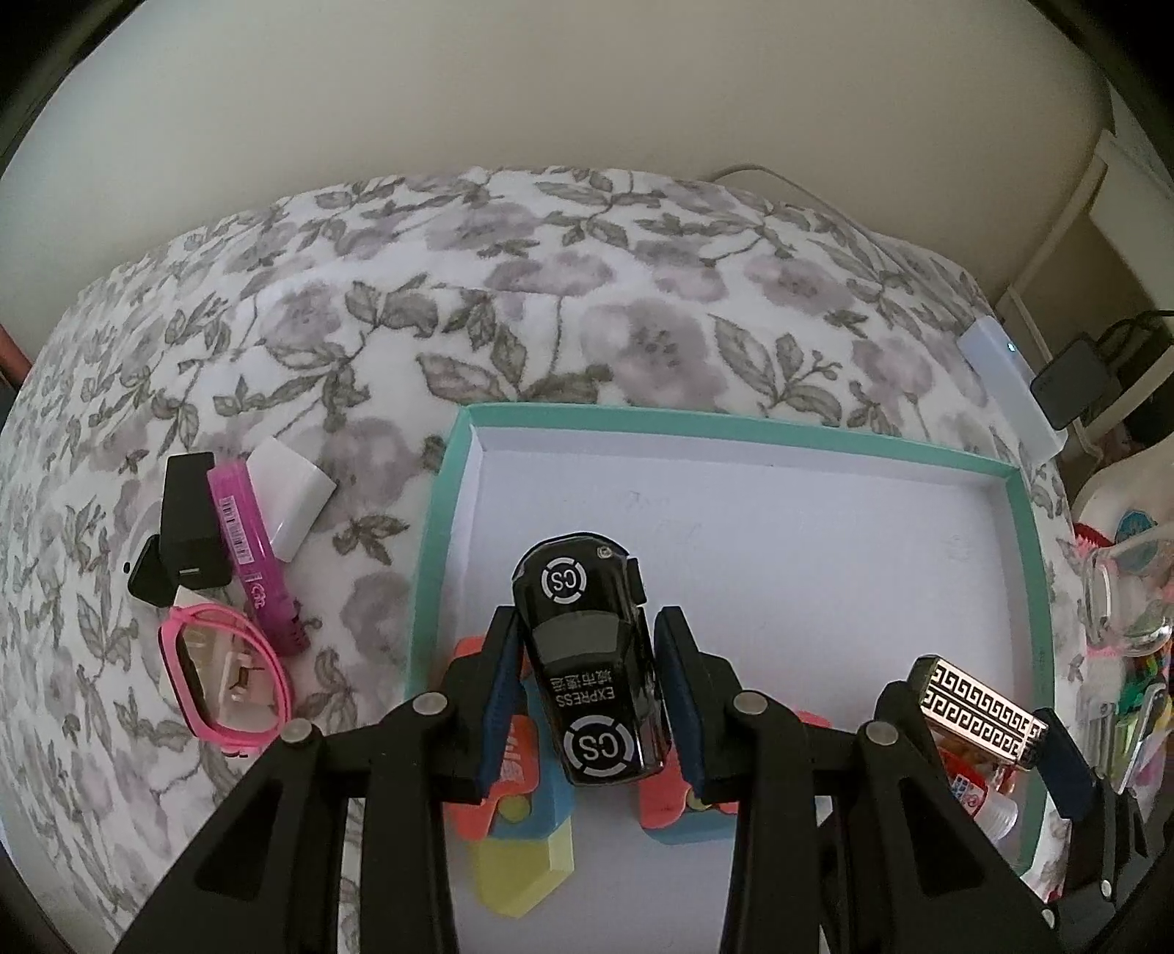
<question>For my lab report, what is the width of the black toy car at pixel 577,588?</question>
<answer>The real width of the black toy car at pixel 577,588 is roughly 1.2 in.</answer>
